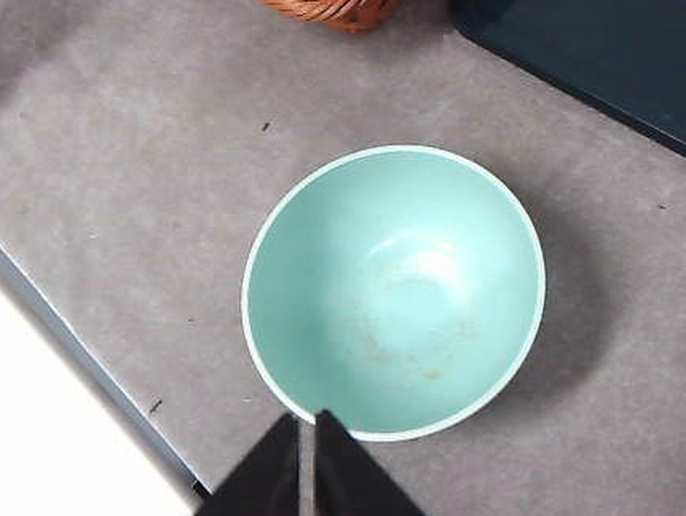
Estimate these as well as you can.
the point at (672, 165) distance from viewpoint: 322 mm.
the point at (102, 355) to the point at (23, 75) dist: 206 mm.
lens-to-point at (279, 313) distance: 314 mm.
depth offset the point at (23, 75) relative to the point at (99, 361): 87 mm.
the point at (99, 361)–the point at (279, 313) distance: 117 mm.
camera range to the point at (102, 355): 370 mm.
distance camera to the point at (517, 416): 305 mm.
